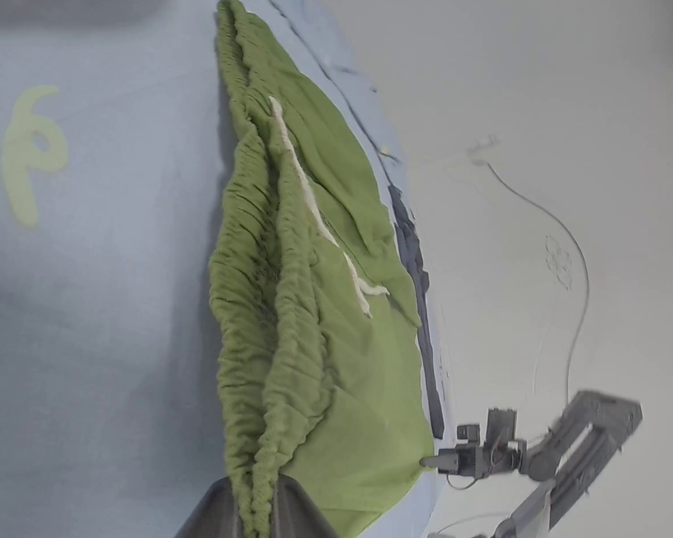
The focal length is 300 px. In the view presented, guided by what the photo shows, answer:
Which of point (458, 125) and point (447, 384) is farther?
point (458, 125)

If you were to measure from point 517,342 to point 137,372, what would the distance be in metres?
1.234

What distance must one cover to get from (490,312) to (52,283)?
4.175 ft

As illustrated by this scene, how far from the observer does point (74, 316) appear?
0.184 ft

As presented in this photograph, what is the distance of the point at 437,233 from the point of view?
1363mm

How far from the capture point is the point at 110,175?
3.15 inches

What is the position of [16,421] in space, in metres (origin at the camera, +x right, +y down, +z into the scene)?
(-0.068, 0.031, 0.034)

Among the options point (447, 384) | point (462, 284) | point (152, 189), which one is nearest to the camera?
point (152, 189)

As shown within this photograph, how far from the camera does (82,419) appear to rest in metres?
0.049

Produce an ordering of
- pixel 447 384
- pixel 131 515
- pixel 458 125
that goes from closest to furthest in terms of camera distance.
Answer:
pixel 131 515, pixel 447 384, pixel 458 125

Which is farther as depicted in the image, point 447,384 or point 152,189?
point 447,384

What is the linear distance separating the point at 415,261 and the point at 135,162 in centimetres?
83.8

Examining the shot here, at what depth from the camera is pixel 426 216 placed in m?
1.428

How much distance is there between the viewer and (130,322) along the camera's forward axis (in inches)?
2.83

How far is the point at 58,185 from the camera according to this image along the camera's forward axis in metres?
0.061

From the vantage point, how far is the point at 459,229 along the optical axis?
1327 mm

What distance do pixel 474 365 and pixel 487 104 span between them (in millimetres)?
1405

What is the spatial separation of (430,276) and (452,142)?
30.57 inches

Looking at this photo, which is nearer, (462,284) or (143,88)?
(143,88)

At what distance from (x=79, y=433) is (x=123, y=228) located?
0.210ft

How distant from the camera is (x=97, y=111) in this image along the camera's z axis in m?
0.080

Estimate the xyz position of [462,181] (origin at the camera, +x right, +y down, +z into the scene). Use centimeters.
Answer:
(60.8, -42.4, 143.1)

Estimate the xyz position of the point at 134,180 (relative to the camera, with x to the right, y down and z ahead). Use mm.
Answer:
(-69, -35, 89)
